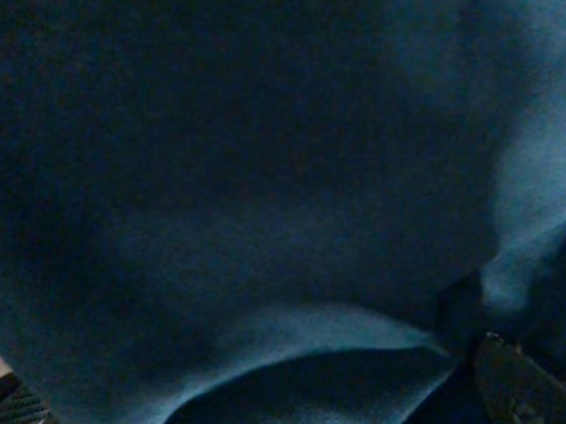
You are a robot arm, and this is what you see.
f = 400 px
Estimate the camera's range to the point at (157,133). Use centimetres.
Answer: Approximately 8.2 centimetres.
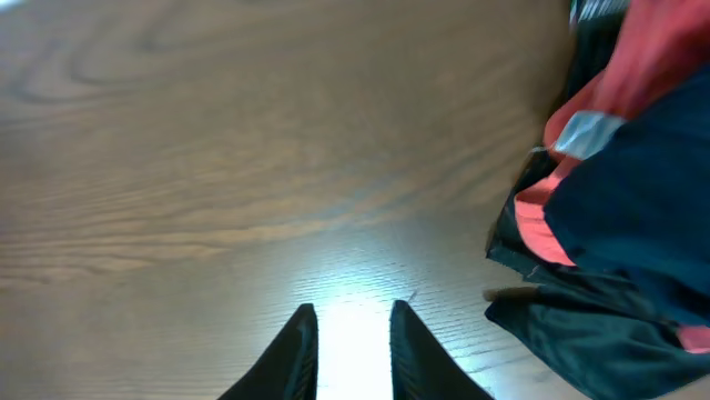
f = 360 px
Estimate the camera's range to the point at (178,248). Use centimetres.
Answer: Approximately 42.0 centimetres.
